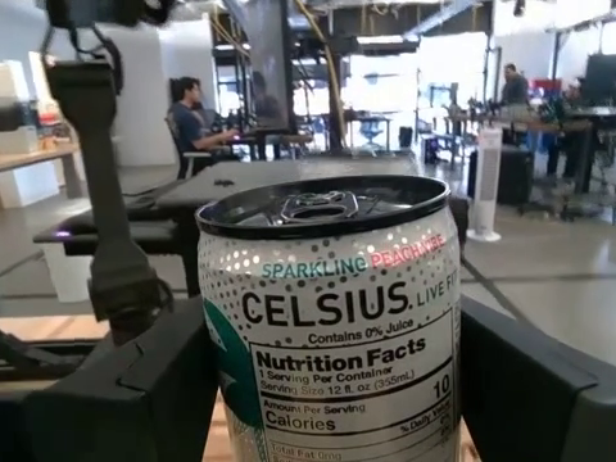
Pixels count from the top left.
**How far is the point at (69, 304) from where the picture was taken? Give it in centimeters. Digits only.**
261.5

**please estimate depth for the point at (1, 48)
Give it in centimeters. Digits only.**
443.2

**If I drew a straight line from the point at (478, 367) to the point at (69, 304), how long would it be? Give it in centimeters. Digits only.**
300.7

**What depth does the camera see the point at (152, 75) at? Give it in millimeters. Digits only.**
5127

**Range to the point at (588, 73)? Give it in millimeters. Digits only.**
3590

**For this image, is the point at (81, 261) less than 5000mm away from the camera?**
Yes.

